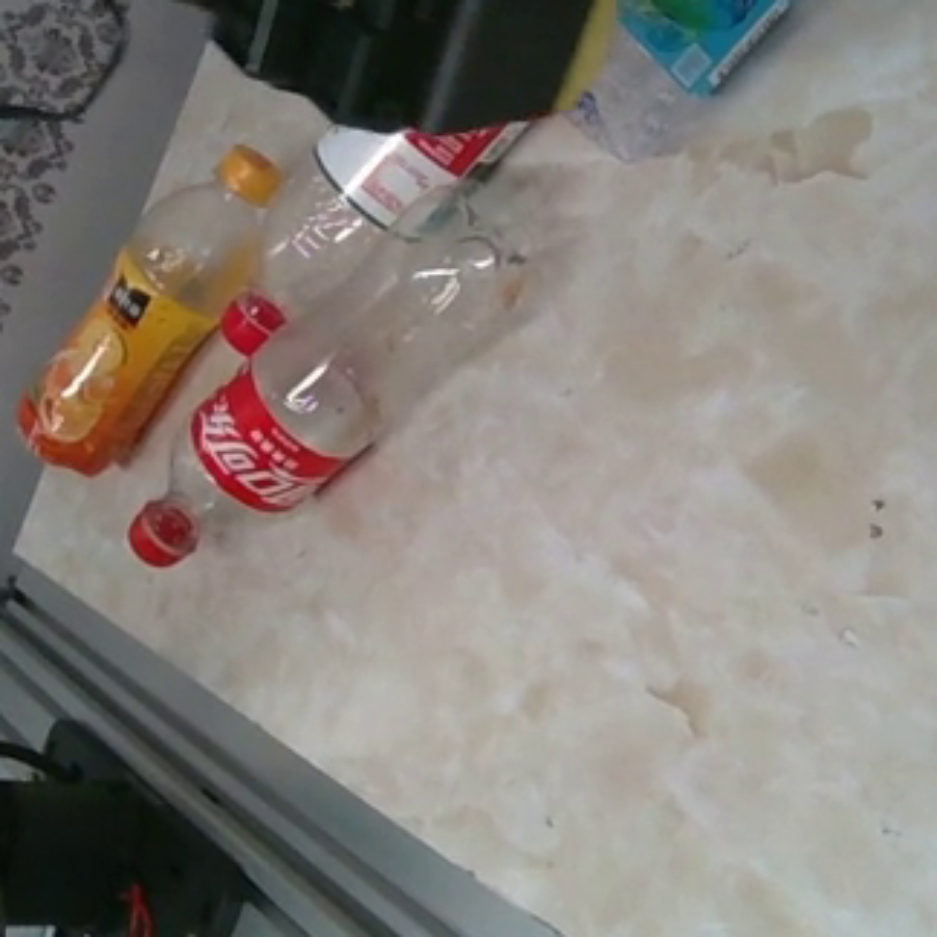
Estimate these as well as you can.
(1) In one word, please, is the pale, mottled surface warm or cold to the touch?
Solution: Unknown
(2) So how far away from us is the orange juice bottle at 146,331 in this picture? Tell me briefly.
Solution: Its depth is about 595 mm.
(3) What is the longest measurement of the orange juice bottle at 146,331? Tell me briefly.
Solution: I'd guess 205 mm.
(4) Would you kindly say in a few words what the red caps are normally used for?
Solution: Sealing drink containers
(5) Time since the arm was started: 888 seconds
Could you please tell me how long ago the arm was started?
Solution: The arm was started 888 seconds ago.
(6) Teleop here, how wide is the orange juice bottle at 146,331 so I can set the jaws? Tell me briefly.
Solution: 55 mm wide.
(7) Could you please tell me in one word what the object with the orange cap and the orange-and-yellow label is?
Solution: Bottle
